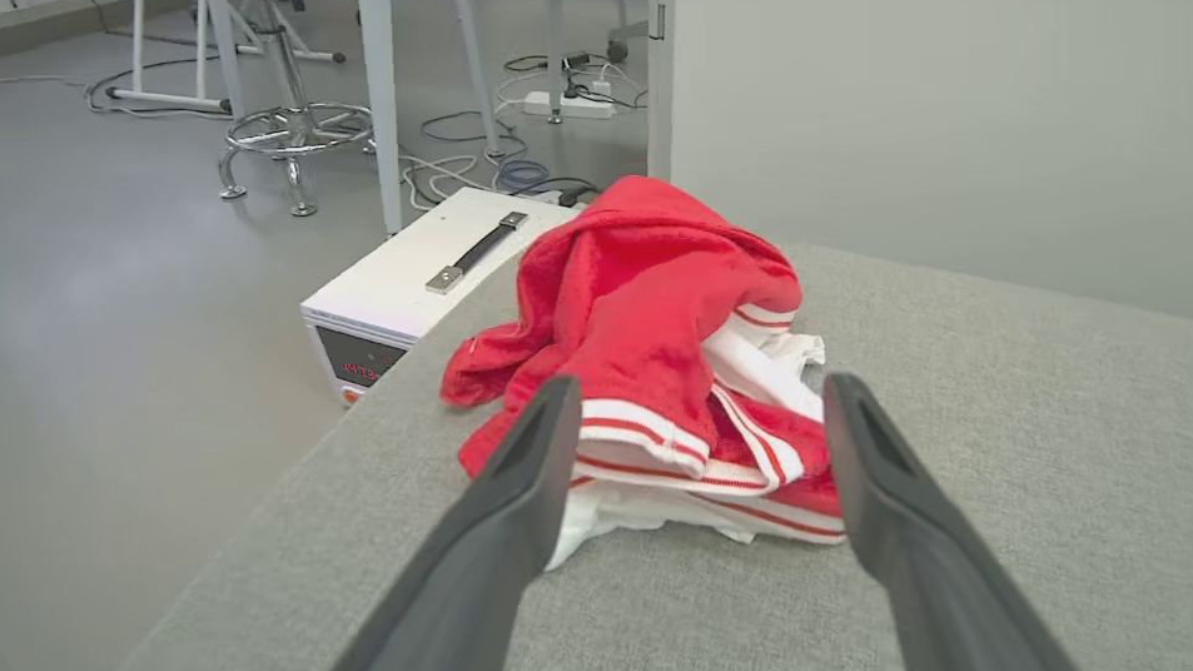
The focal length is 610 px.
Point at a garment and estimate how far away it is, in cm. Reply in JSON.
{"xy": [659, 294], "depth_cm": 24.9}
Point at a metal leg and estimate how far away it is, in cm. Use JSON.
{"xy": [553, 59], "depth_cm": 151.2}
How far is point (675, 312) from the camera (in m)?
0.234
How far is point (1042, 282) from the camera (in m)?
0.644
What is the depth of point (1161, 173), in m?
0.542
